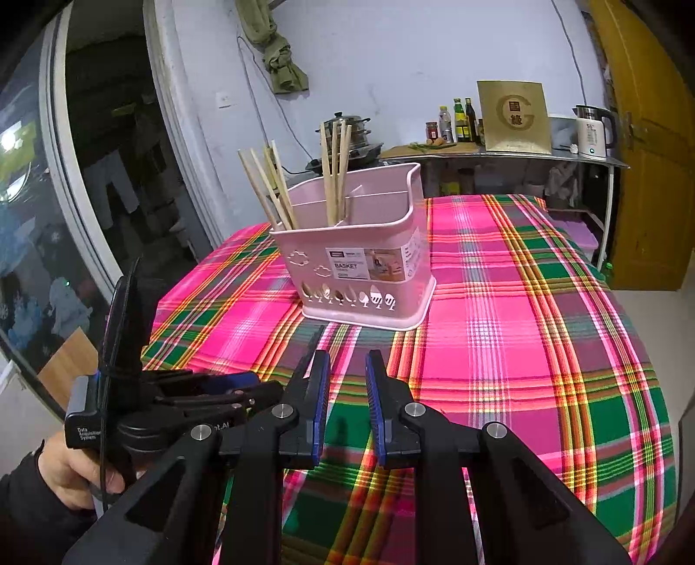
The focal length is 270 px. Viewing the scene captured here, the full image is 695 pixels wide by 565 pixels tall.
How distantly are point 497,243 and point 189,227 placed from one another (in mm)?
2037

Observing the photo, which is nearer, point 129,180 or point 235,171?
point 235,171

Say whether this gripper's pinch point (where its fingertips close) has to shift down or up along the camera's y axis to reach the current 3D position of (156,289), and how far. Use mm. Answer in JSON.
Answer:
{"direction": "up", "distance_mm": 38}

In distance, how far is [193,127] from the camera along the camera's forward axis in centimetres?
92.7

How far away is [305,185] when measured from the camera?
30.6cm

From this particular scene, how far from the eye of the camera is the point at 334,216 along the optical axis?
9.69 inches

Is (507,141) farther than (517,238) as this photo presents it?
Yes

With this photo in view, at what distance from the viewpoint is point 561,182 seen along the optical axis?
0.969m

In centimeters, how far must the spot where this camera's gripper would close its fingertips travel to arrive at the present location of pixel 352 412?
8.9

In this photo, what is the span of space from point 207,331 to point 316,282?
0.619 ft

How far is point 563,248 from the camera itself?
0.279m

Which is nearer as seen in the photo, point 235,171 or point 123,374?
point 123,374

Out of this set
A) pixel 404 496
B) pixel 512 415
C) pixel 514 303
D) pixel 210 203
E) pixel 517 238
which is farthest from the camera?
pixel 210 203

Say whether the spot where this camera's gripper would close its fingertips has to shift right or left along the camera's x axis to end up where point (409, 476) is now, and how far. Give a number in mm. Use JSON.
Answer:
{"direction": "right", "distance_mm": 41}

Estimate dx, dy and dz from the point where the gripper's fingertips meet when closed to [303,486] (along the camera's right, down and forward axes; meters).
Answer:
(-0.031, 0.101, 0.021)

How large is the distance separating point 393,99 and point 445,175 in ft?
1.776

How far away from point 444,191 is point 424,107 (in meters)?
0.511

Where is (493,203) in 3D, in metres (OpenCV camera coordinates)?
(0.303, -0.181, 0.467)

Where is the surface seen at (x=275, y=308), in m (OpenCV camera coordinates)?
(-0.093, 0.022, 0.346)

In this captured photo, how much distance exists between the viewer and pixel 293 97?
1.400 m

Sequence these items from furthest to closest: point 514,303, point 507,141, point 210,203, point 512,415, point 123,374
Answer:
point 210,203 → point 507,141 → point 514,303 → point 512,415 → point 123,374

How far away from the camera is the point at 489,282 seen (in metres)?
0.276

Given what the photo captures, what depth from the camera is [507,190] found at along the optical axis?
3.850 ft

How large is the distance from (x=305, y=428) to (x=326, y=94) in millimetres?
1790

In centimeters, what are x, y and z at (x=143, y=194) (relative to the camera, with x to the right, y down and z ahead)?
(-230.4, -110.2, 225.6)

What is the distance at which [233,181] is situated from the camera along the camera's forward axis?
1153 mm
